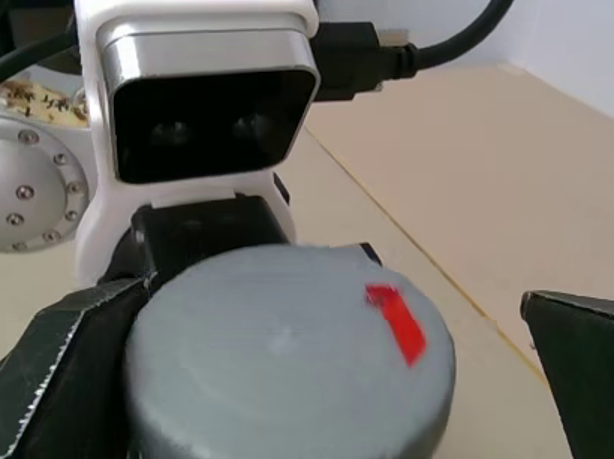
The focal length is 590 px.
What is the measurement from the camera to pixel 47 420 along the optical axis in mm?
59

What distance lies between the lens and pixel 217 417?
0.073m

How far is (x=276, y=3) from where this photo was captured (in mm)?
115

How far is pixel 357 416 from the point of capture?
7.4 centimetres

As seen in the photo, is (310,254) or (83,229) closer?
(310,254)

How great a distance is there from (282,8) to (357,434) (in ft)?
0.269

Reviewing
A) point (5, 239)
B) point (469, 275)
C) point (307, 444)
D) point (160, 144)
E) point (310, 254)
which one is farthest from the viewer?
point (469, 275)

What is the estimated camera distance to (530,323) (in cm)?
10.0

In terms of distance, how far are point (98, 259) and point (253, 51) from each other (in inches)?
2.93

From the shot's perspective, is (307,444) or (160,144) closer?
(307,444)

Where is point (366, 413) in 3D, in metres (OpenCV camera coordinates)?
(0.008, 0.023, 0.075)

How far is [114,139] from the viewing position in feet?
0.401

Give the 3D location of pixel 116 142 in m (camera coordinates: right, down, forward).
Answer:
(-0.040, -0.018, 0.123)

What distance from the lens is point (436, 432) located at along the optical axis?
3.02 inches

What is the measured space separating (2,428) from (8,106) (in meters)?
0.159

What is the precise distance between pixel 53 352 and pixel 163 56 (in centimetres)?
6.3

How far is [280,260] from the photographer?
0.099 metres

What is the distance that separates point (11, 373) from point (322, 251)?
55 millimetres

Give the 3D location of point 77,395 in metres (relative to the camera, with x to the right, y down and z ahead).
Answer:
(-0.026, 0.019, 0.065)

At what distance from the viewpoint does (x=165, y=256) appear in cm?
13.1

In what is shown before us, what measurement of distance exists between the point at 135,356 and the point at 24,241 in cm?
15.0

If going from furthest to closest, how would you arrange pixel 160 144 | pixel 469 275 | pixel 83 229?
pixel 469 275 → pixel 83 229 → pixel 160 144

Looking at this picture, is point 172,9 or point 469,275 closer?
point 172,9
